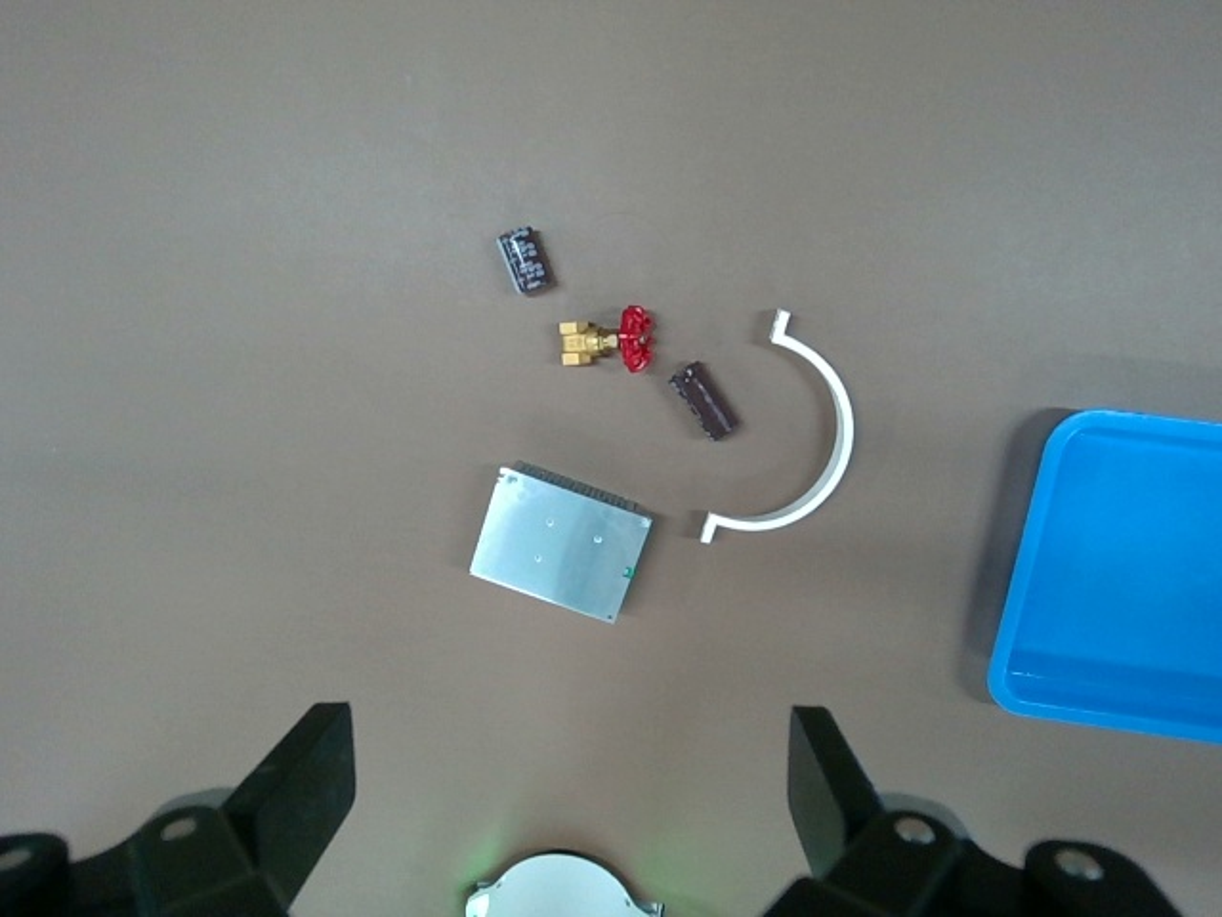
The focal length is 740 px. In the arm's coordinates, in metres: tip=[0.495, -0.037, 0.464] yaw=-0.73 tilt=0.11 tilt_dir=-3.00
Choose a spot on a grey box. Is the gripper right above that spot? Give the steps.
Grey box: pixel (562, 543)
Going straight down, the gripper lands at: (645, 443)
Offset right in the picture ~ -0.068 m
Offset up in the picture ~ -0.078 m
Picture right, in the arm's axes = (cos(yaw), sin(yaw)) = (cos(-0.73), sin(-0.73)) = (0.745, -0.667)
Picture up, in the arm's axes = (-sin(yaw), cos(yaw)) = (0.667, 0.745)
Move = offset right * picture right + offset up * picture up = -0.068 * (0.745, -0.667) + (-0.078) * (0.667, 0.745) = (-0.103, -0.013) m
Goal = tip + move = (0.495, -0.037) + (-0.103, -0.013) = (0.392, -0.050) m
Distance to move = sqrt((-0.103)**2 + (-0.013)**2) = 0.104 m
Lined up (within 0.02 m)? 0.104 >= 0.02, so no
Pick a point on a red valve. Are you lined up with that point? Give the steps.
Red valve: pixel (634, 323)
Going straight down, the gripper lands at: (645, 443)
Offset right in the picture ~ -0.004 m
Offset up in the picture ~ 0.098 m
Picture right, in the arm's axes = (cos(yaw), sin(yaw)) = (cos(-0.73), sin(-0.73)) = (0.745, -0.667)
Picture up, in the arm's axes = (-sin(yaw), cos(yaw)) = (0.667, 0.745)
Move = offset right * picture right + offset up * picture up = -0.004 * (0.745, -0.667) + 0.098 * (0.667, 0.745) = (0.062, 0.076) m
Goal = tip + move = (0.495, -0.037) + (0.062, 0.076) = (0.557, 0.039) m
Distance to move = sqrt(0.062**2 + 0.076**2) = 0.098 m
Lined up (within 0.02 m)? 0.098 >= 0.02, so no
